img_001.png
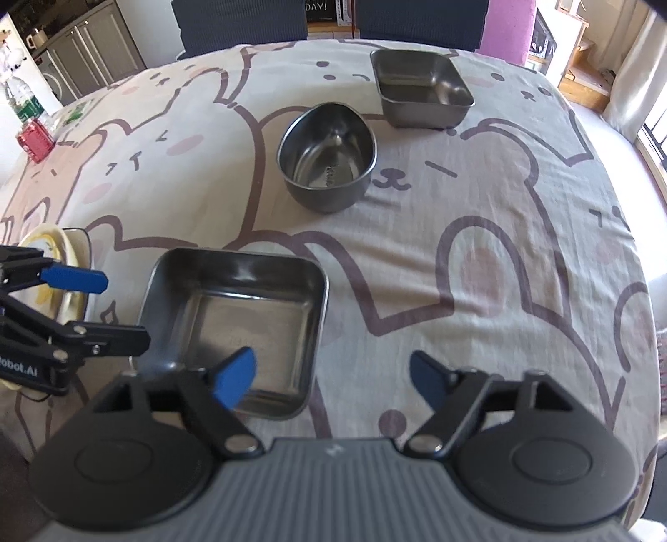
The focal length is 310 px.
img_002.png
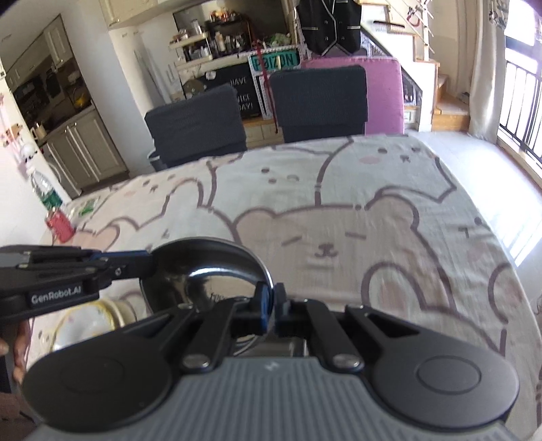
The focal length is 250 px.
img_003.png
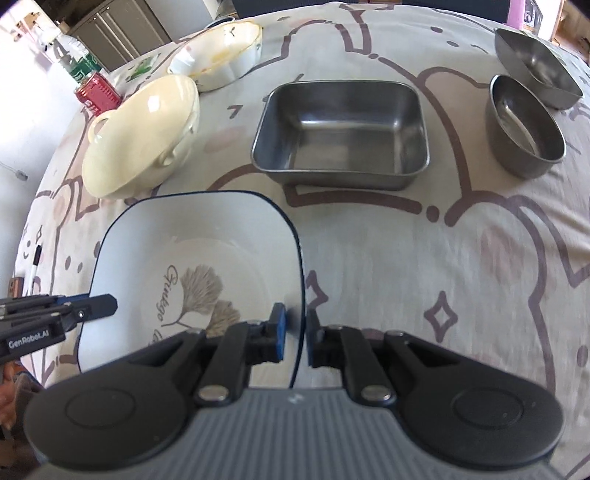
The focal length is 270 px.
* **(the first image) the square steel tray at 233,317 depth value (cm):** 24.1
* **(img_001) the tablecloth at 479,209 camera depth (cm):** 26.5
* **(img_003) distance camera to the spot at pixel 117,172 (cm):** 30.1
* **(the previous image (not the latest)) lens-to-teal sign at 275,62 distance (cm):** 162.4
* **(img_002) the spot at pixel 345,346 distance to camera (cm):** 6.2
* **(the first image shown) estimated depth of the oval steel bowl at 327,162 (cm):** 28.7
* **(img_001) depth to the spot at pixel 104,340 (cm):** 13.3
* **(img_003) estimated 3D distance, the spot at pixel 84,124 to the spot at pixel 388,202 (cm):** 62.8
